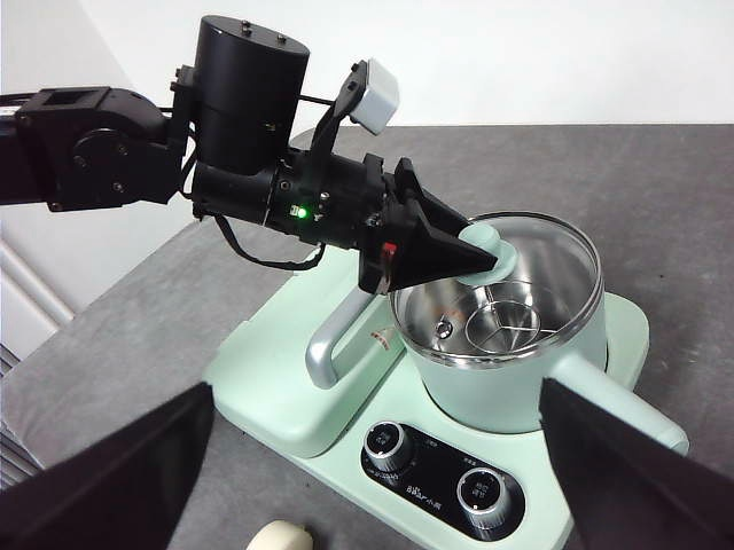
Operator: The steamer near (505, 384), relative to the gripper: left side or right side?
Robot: Right.
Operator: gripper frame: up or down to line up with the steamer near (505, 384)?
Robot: Down.
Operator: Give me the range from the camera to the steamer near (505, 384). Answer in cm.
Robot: About 34.7 cm.
